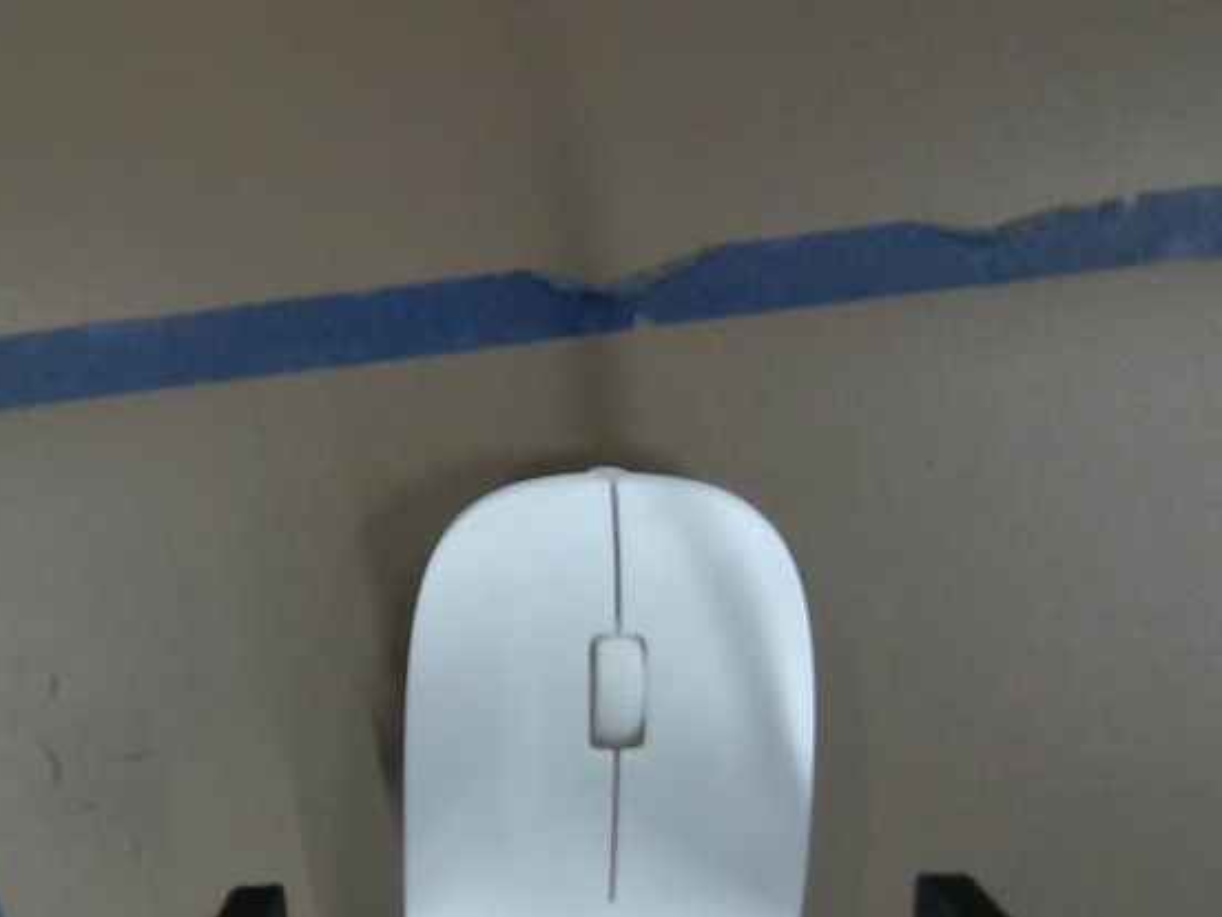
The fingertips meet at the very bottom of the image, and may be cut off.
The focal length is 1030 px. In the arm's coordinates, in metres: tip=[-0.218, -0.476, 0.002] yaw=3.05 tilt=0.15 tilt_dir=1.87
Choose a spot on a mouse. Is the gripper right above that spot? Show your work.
Mouse: at (609, 778)
Spot straight below the gripper: (593, 902)
Offset right in the image ≈ 0.001 m
Offset up in the image ≈ 0.025 m
Image right, in the arm's axes = (cos(yaw), sin(yaw)) = (cos(3.05), sin(3.05)) = (-0.996, 0.091)
Image up, in the arm's axes = (-sin(yaw), cos(yaw)) = (-0.091, -0.996)
Move = offset right · image right + offset up · image up = 0.001 · (-0.996, 0.091) + 0.025 · (-0.091, -0.996) = (-0.003, -0.025) m
Goal = tip + move = (-0.218, -0.476) + (-0.003, -0.025) = (-0.221, -0.501) m
Length of the move = √((-0.003)² + (-0.025)²) = 0.025 m
Lined up (within 0.02 m)? 0.025 ≥ 0.02, so no
